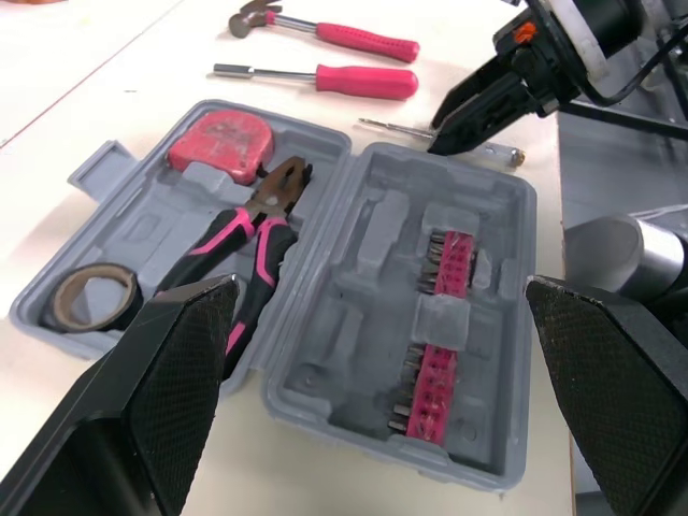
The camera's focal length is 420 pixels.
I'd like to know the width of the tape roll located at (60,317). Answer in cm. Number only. 4.6
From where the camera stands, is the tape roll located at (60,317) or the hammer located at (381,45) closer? tape roll
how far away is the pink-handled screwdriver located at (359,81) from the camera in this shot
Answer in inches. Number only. 13.8
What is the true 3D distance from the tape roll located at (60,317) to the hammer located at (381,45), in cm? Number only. 34.8
